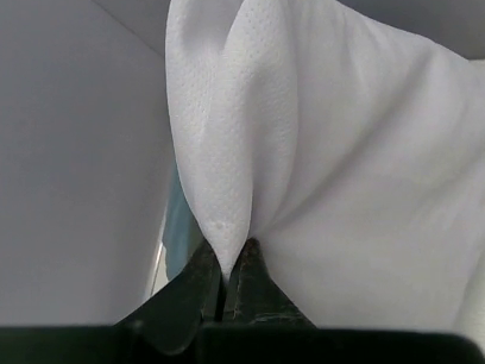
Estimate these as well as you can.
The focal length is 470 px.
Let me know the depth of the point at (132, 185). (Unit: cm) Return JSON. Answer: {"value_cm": 56}
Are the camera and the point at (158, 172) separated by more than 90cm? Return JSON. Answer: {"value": false}
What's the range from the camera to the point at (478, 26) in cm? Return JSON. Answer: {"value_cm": 40}
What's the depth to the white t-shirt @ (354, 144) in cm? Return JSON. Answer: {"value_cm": 18}
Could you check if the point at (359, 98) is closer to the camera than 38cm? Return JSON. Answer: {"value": true}
